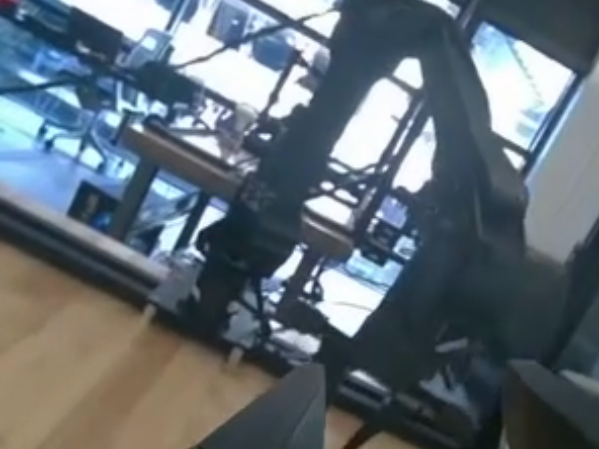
Where along the depth axis is the spot at pixel 148,146, counting from the camera? Reply in plain English.
The spot at pixel 148,146 has a depth from the camera of 2.025 m.

Where along the depth axis is the spot at pixel 241,83, counting from the camera? Reply in plain English.
The spot at pixel 241,83 has a depth from the camera of 4.137 m.

Where along the depth axis is the spot at pixel 472,346, counting from the camera? Reply in plain English.
The spot at pixel 472,346 has a depth from the camera of 0.476 m.

Where along the depth axis is the spot at pixel 193,354, counting from the camera? Reply in plain English.
The spot at pixel 193,354 has a depth from the camera of 0.701 m.

Where along the depth axis is the spot at pixel 575,201, counting from the camera? Reply in plain English.
The spot at pixel 575,201 has a depth from the camera of 4.349 m.

Where along the depth axis is the spot at pixel 494,278, counting from the camera? Reply in plain English.
The spot at pixel 494,278 has a depth from the camera of 0.471 m.

